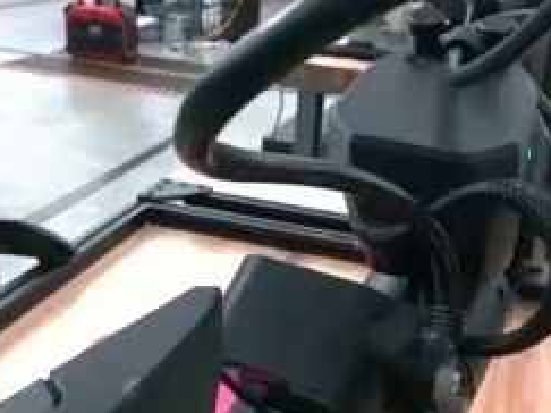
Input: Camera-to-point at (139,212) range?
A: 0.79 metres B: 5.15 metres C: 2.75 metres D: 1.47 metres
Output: A
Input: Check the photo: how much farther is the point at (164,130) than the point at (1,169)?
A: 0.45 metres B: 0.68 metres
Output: B
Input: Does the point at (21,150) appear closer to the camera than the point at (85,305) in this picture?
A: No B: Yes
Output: A
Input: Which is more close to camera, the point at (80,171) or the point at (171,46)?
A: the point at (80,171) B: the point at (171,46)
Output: A
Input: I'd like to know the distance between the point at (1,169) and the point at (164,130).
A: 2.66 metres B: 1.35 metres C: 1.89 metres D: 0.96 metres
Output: D
